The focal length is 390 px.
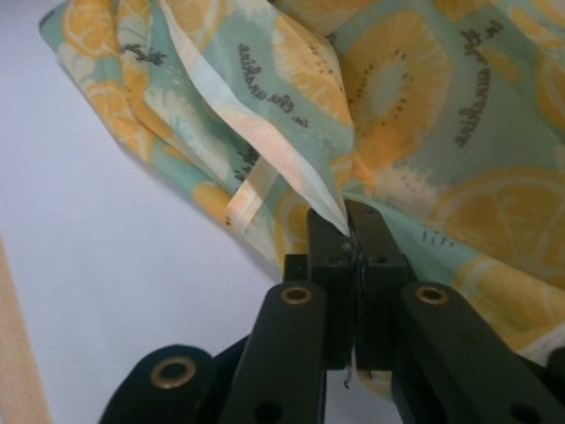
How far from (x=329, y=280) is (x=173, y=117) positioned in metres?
0.10

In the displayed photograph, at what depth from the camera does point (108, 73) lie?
6.85 inches

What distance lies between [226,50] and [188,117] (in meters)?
0.04

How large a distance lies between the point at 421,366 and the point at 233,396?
0.098ft

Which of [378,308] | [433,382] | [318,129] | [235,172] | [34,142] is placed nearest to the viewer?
[433,382]

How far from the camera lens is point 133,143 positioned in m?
0.16

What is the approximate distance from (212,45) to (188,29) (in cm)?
1.4

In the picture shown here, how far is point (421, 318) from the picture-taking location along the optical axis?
6.3 centimetres

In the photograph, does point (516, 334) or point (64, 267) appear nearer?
point (516, 334)

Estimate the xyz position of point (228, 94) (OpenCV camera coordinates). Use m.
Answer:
(-0.015, -0.034, 0.112)

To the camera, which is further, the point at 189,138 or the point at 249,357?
the point at 189,138

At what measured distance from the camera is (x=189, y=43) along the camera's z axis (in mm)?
125

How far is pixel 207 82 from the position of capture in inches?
4.58

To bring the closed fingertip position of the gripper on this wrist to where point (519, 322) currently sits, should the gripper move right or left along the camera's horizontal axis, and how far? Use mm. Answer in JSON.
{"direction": "right", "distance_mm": 39}

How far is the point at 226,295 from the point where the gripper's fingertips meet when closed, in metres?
0.04

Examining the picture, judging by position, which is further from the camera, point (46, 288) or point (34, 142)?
point (34, 142)

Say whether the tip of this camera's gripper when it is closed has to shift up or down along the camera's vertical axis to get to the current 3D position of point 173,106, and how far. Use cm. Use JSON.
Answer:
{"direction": "up", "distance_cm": 4.7}

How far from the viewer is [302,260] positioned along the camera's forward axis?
0.09 metres

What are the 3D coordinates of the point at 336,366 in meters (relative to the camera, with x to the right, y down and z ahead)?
(0.011, 0.032, 0.079)

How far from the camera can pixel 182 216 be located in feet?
0.48

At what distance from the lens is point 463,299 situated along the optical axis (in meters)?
0.07

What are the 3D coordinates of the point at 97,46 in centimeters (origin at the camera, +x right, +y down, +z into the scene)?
(-8.3, -7.4, 17.7)

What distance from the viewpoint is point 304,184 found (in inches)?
3.73

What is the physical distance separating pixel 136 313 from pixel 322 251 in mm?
82

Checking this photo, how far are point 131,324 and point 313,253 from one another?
0.08 meters

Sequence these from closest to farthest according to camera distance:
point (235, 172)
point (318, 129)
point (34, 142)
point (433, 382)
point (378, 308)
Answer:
point (433, 382) → point (378, 308) → point (318, 129) → point (235, 172) → point (34, 142)

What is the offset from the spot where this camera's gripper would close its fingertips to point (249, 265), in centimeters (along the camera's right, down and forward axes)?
(-2.7, 1.1, 1.4)
